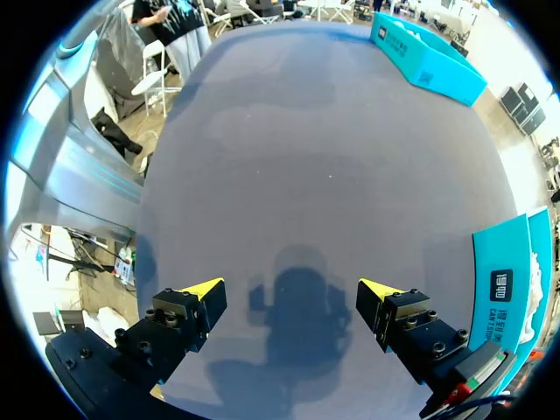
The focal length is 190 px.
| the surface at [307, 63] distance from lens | 35.5 centimetres |
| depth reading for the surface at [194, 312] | 7.1 centimetres |
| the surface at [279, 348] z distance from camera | 20.5 centimetres |
